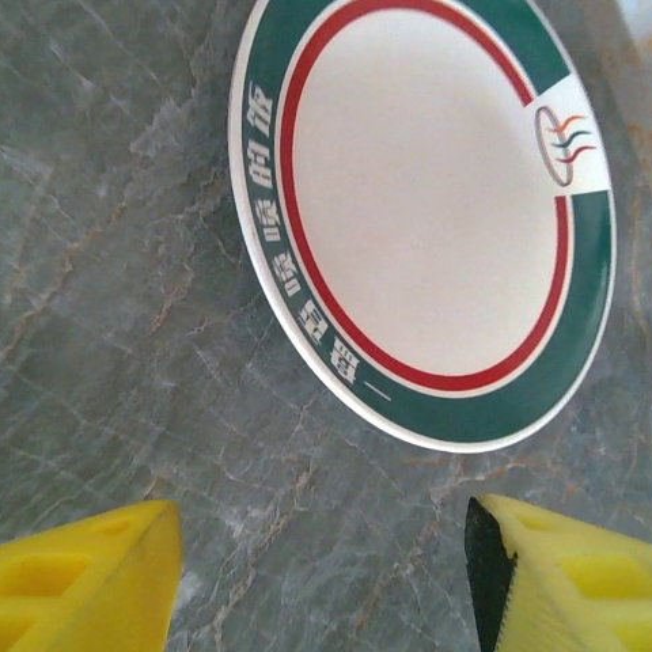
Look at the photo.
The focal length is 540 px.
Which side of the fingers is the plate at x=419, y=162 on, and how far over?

right 1.3 inches

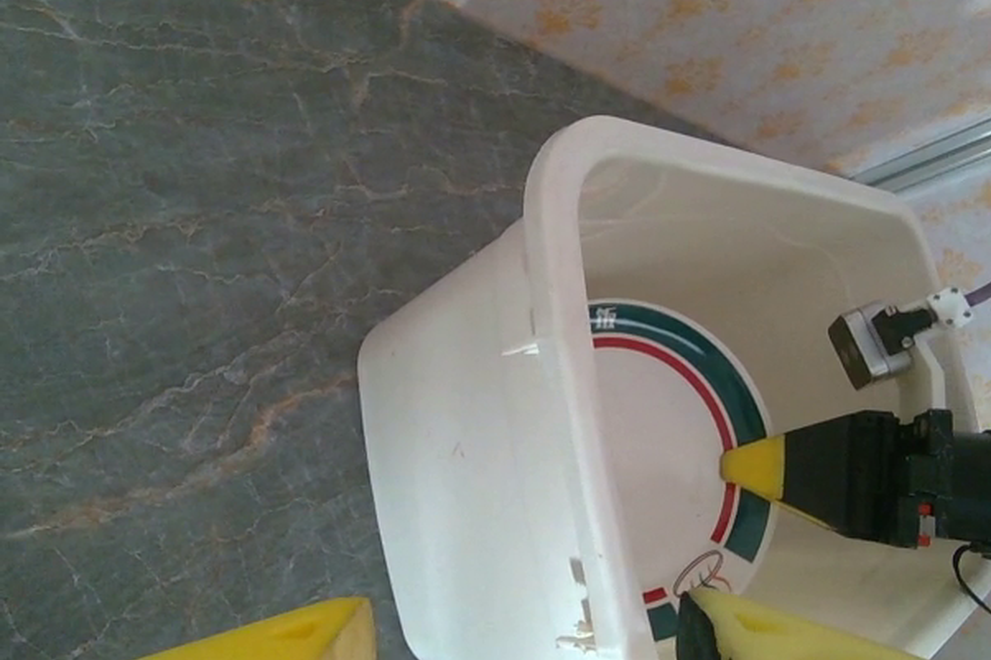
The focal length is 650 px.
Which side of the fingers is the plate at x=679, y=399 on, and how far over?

right 3.4 inches

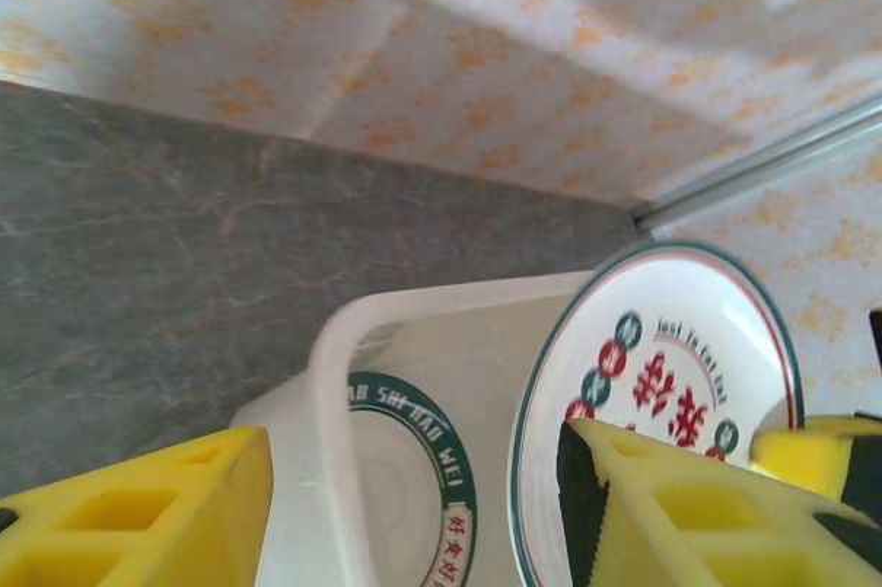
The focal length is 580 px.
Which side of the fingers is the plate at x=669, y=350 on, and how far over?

right 4.6 inches

